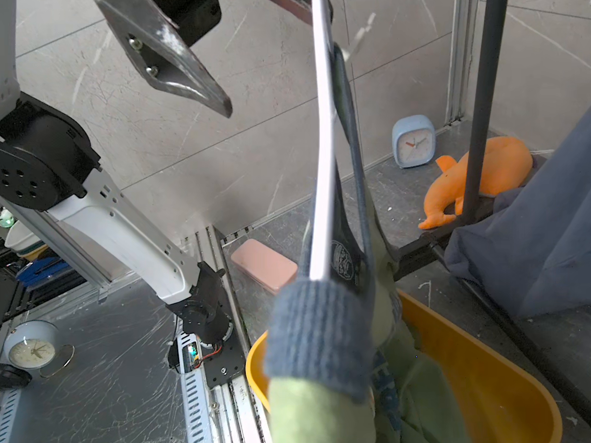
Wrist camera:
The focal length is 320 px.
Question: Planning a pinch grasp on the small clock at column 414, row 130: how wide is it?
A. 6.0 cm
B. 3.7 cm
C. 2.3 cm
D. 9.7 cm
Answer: D. 9.7 cm

